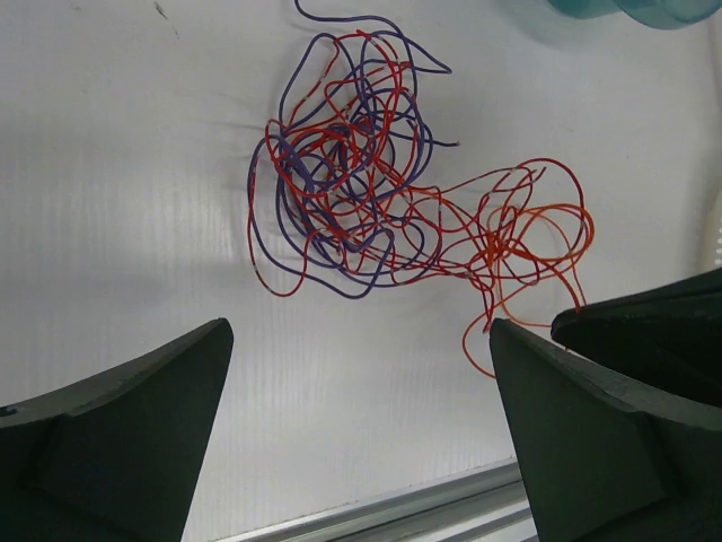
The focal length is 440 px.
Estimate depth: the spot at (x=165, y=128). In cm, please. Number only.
20.7
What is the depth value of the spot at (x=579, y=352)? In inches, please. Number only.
8.2
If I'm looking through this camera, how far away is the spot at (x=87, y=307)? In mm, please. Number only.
200
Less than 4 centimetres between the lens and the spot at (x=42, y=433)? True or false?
false
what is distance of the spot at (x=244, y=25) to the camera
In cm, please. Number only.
22.0
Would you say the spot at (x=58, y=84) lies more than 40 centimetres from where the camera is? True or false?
false
